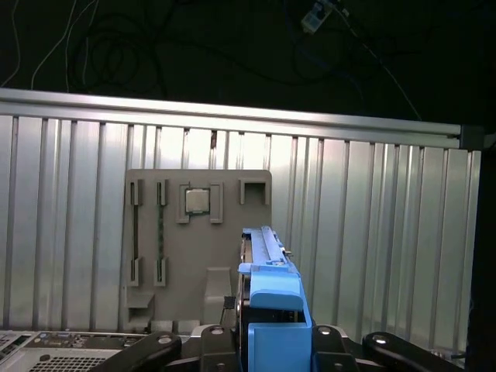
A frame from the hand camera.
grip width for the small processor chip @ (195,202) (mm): 32
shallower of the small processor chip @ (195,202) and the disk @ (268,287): disk
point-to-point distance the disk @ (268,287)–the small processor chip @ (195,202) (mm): 327
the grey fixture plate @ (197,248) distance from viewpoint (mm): 437
